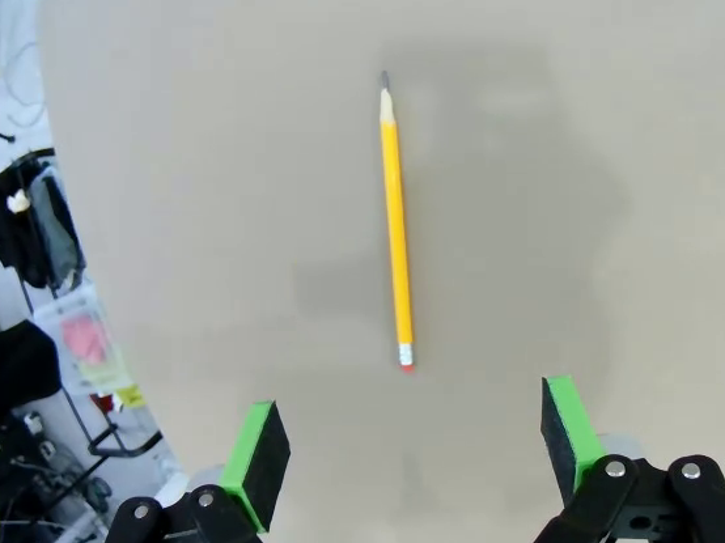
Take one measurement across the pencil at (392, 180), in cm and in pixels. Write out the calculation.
Physical size: about 16.2 cm
Edges: (384, 72), (407, 371)
Size in the image = sqrt((407 - 384)^2 + (371 - 72)^2) = 300 px
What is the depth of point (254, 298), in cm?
27.3
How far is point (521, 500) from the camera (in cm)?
28.5
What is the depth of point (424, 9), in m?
0.213
